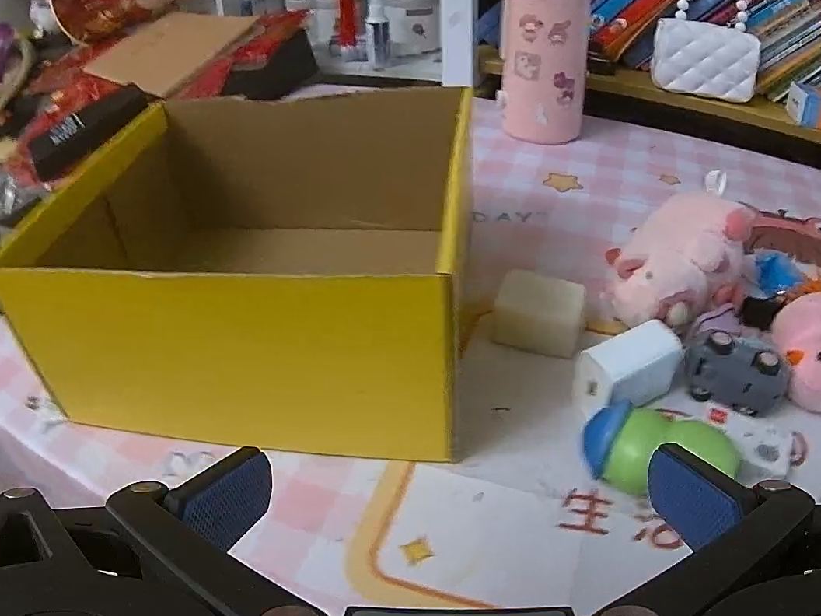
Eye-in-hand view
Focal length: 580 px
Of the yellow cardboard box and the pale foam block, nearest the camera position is the yellow cardboard box.
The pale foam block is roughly 54 millimetres across.
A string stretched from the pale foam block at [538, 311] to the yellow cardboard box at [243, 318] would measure 171 millimetres.
